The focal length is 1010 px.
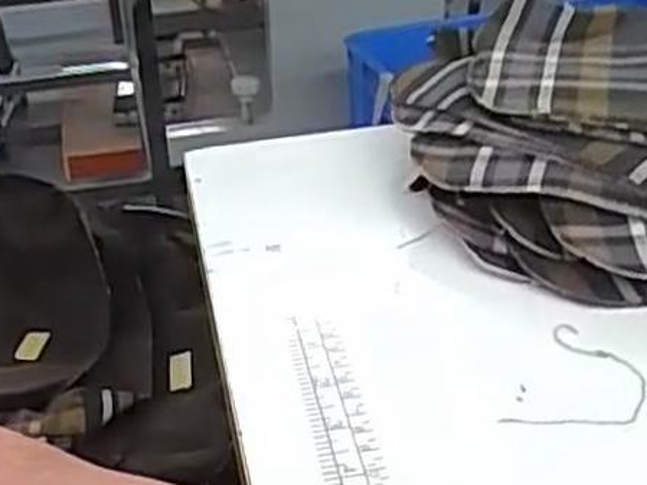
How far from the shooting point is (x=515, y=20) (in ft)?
1.86

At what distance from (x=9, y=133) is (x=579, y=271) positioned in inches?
83.67

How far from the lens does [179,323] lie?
674mm

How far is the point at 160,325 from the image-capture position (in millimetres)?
679

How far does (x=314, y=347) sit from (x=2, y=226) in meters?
0.35

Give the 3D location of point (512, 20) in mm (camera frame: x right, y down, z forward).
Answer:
(102, -121, 563)

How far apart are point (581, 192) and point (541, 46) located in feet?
0.40

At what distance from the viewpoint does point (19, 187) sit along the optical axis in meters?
0.67

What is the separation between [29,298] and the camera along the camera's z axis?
0.71m

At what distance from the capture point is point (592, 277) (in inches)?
17.28

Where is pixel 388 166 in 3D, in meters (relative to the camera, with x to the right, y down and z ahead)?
(0.034, -0.041, 0.547)

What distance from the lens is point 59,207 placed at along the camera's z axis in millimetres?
670

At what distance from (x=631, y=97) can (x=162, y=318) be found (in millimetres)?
341

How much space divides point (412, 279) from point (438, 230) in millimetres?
31

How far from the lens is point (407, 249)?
1.579ft

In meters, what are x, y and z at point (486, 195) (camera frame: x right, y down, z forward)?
(0.074, -0.022, 0.470)

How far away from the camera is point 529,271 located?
45.2 cm
